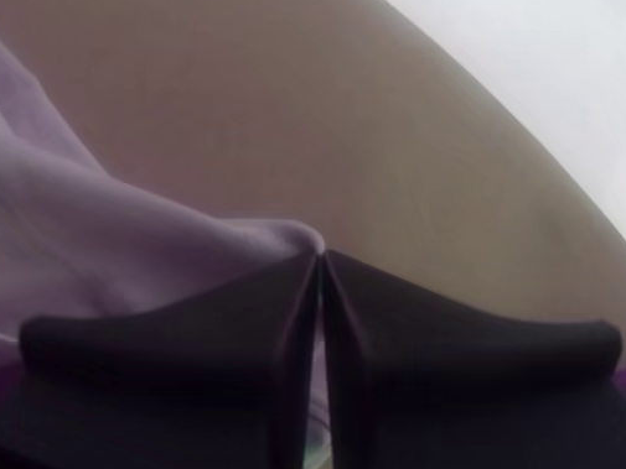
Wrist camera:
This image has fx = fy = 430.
Prompt: Could you check which is nearer to the camera, pixel <596, 145> or pixel <413, 173>?
(A) pixel <596, 145>
(B) pixel <413, 173>
Response: B

Prompt: Depth to pixel <441, 95>, please.
(A) 410 millimetres
(B) 119 millimetres
(C) 221 millimetres
(D) 763 millimetres
Response: C

Prompt: Give the depth of pixel <241, 197> relative to the camera.
(A) 189 millimetres
(B) 330 millimetres
Response: A

Prompt: Compute the depth of pixel <435, 173> in camera coordinates.
(A) 134 millimetres
(B) 326 millimetres
(C) 86 millimetres
(D) 209 millimetres
Response: D

Prompt: Let me check the distance from pixel <368, 177> to pixel <435, 173>.
(A) 26 millimetres
(B) 52 millimetres
(C) 36 millimetres
(D) 74 millimetres
Response: C

